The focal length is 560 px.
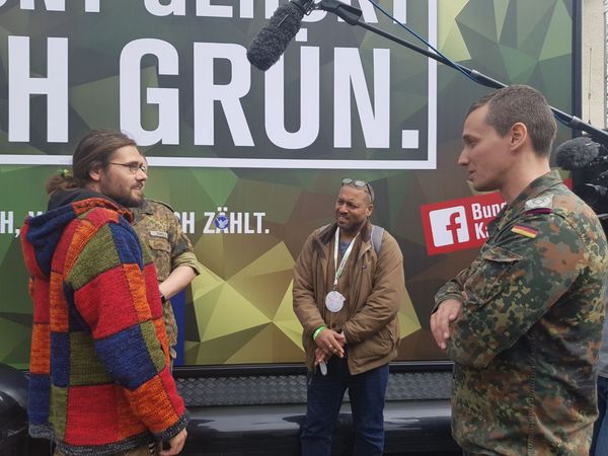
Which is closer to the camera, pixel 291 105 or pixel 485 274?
pixel 485 274

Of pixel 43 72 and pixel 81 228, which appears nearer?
pixel 81 228

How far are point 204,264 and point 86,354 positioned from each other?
1.07 metres

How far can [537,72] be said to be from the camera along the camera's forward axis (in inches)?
104

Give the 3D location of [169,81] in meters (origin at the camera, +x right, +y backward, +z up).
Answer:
(-0.58, -2.42, 0.63)

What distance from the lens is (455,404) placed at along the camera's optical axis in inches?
55.6

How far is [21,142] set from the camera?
235cm

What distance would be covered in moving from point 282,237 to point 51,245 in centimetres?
123

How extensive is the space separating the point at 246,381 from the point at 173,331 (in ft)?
1.55

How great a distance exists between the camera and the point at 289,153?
2508 mm

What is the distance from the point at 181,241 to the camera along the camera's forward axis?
2.32 m

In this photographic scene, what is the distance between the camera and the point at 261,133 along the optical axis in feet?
8.14

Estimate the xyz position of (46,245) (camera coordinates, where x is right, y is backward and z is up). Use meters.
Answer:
(-0.66, -1.44, -0.05)

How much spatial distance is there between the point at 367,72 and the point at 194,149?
0.85 m

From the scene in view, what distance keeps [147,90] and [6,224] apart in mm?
813

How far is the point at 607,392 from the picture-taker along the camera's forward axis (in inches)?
83.0

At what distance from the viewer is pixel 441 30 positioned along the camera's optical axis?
2590 millimetres

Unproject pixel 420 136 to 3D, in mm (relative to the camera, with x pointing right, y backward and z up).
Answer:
(535, -2586, 423)

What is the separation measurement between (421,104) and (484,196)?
52cm

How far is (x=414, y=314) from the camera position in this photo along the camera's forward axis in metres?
2.60

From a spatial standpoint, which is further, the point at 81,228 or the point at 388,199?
the point at 388,199
